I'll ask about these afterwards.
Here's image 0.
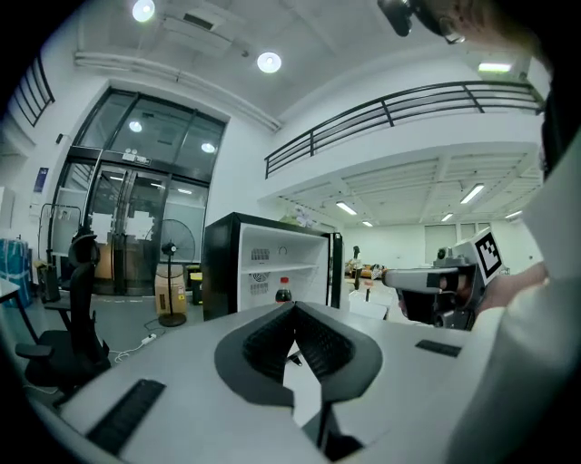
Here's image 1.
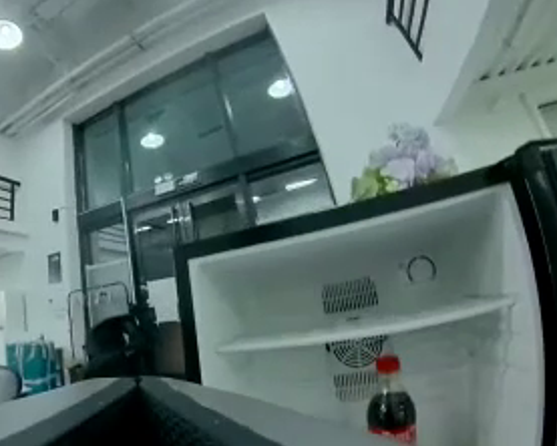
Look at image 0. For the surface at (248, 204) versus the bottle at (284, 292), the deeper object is the surface at (248, 204).
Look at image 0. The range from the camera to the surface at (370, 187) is 2.99 meters.
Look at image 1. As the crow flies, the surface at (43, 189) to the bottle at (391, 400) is 5.25 meters.
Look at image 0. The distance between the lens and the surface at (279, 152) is 3.56 meters.
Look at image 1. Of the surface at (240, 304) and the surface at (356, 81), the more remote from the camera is the surface at (356, 81).
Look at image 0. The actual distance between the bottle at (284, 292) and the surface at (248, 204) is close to 3.28 meters.
